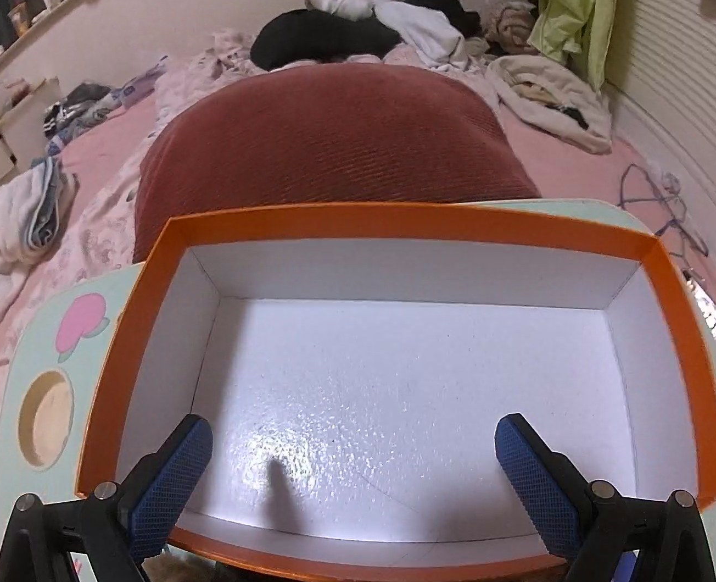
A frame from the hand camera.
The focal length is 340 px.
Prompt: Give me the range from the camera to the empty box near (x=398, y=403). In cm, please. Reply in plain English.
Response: The empty box near (x=398, y=403) sits 14.5 cm from the camera.

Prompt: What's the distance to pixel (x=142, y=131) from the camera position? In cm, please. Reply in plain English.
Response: Pixel (x=142, y=131) lies at roughly 71.5 cm from the camera.

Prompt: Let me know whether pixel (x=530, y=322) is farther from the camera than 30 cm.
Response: No

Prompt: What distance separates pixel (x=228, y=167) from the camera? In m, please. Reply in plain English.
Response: Relative to the camera, pixel (x=228, y=167) sits at a depth of 0.212 m.

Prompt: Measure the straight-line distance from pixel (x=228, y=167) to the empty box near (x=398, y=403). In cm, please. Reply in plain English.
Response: The direct distance between pixel (x=228, y=167) and the empty box near (x=398, y=403) works out to 18.7 cm.

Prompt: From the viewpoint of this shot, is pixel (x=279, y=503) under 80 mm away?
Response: No

